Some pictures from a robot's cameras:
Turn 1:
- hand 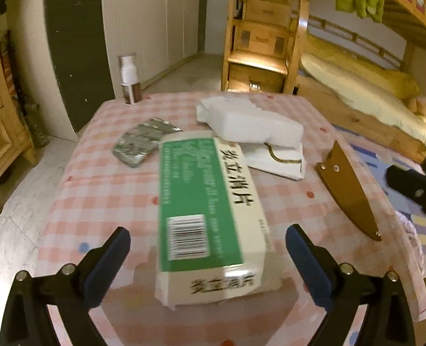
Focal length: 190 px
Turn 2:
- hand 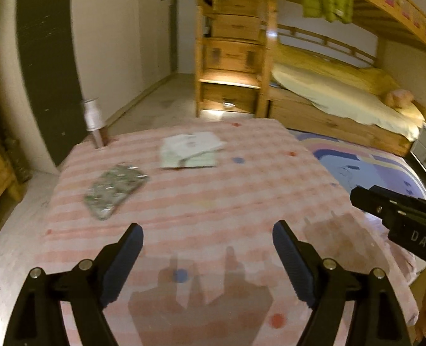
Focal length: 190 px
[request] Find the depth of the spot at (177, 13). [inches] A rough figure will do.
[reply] 72 inches
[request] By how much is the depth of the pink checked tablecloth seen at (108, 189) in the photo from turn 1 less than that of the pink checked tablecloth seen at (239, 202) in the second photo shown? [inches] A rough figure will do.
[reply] 2 inches
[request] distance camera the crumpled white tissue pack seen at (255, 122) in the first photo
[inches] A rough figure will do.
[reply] 8 inches
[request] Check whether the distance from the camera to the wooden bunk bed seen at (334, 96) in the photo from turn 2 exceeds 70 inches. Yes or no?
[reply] No
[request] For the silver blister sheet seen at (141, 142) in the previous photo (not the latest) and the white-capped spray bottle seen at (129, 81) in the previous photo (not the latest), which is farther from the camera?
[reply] The white-capped spray bottle
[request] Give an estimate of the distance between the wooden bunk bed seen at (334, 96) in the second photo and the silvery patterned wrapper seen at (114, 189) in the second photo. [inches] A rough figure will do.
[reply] 53 inches
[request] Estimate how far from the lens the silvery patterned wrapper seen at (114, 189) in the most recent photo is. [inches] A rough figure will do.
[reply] 9 inches
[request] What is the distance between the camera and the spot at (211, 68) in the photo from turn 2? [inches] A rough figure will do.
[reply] 55 inches
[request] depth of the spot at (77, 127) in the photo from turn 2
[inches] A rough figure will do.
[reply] 36 inches
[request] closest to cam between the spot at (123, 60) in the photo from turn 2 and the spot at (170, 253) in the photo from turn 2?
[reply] The spot at (170, 253) in the photo from turn 2
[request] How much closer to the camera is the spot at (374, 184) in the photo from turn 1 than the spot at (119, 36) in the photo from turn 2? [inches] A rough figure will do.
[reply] 32 inches
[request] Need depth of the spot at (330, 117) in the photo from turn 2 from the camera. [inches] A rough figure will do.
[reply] 44 inches
